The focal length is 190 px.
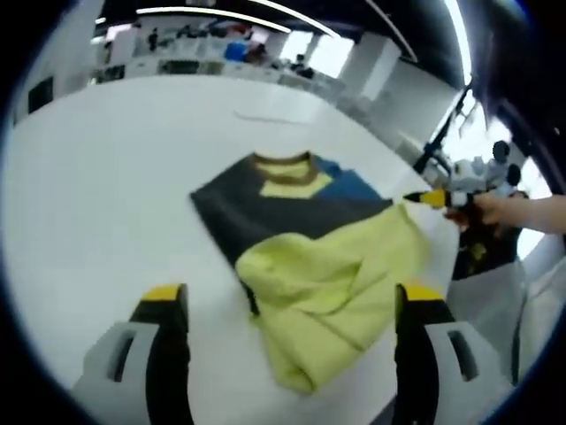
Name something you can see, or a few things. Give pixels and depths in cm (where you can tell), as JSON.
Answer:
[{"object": "blue panel", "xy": [354, 186], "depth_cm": 33.8}, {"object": "white table", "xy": [106, 177]}, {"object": "folded garment", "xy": [283, 208], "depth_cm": 23.6}]

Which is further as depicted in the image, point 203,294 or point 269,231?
point 269,231

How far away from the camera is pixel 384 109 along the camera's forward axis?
3.727 m

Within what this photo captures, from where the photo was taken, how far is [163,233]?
0.156 metres

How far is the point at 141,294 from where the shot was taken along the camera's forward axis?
0.108 metres

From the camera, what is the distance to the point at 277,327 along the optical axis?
12.0 cm

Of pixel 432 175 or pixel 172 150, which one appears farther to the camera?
pixel 432 175

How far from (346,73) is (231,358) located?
4897 millimetres

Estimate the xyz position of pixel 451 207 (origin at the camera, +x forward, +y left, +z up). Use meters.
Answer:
(0.249, -0.295, 0.000)

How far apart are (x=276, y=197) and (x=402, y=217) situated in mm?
250

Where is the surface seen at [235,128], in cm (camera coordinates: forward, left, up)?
(35.8, 11.4, 16.4)

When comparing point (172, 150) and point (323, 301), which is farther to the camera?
point (172, 150)

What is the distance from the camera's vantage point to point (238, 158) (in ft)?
0.942

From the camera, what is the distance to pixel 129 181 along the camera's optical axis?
0.173m

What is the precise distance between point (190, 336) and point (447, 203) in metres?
0.399

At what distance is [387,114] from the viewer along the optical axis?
3701mm

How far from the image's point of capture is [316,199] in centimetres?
27.3

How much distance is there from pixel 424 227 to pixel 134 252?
52.7 centimetres
